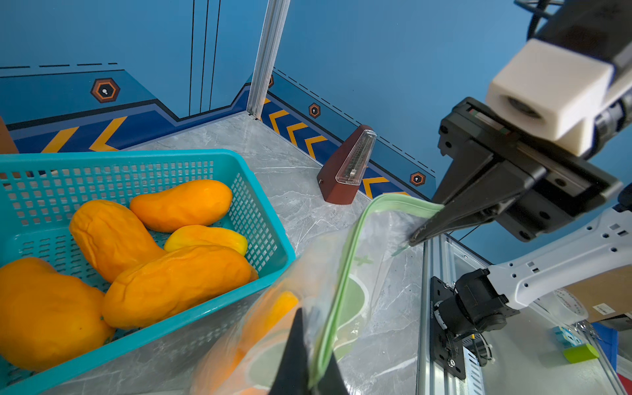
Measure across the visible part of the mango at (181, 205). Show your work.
Physical span ≈ 6.5 cm
Edges: (178, 185), (185, 225)
Span in pixels = √((185 - 178)² + (225 - 185)²) = 41 px
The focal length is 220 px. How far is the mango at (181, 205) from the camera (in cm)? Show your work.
Depth = focal length × physical span / span in pixels = 220 × 6.5 / 41 = 34.9 cm
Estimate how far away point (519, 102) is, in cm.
10.0
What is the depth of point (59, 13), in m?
0.308
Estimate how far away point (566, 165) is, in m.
0.137
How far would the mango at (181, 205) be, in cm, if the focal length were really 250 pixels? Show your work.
Depth = focal length × physical span / span in pixels = 250 × 6.5 / 41 = 39.6 cm
